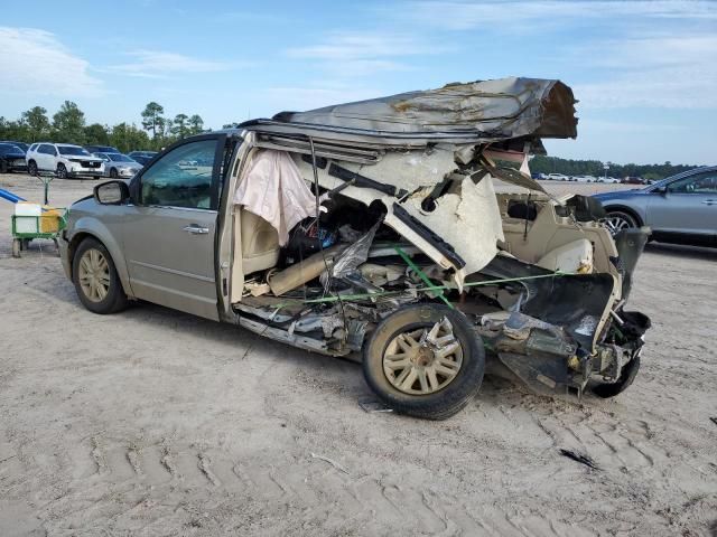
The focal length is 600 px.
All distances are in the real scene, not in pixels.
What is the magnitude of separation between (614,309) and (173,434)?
129 inches

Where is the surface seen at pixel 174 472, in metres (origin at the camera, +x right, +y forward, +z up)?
(-1.01, 3.26, -1.12)

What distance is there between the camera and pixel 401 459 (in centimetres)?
348

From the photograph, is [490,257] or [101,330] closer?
[490,257]

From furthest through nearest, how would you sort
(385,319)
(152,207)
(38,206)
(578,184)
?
(578,184), (38,206), (152,207), (385,319)

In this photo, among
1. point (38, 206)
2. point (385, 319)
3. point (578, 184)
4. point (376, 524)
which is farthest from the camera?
point (578, 184)

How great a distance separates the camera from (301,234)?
5.37 m

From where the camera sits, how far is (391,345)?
4.12 m

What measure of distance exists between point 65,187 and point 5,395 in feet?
73.9

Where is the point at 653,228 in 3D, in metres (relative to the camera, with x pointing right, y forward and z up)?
(5.76, 11.68, 0.78)

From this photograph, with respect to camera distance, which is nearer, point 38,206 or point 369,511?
point 369,511

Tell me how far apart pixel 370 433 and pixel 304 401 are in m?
0.67

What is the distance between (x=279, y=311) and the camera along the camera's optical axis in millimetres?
4883

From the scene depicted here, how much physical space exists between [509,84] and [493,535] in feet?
10.4

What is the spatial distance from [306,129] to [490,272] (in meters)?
1.83

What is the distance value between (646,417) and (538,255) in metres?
1.70

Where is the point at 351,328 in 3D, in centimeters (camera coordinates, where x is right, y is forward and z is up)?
(-5, 448, -45)

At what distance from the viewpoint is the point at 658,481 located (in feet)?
11.0

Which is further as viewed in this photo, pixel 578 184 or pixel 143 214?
pixel 578 184

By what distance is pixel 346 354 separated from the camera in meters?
4.54

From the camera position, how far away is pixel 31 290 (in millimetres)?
6945

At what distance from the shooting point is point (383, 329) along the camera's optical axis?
4.14 metres

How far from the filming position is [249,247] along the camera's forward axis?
16.7 ft
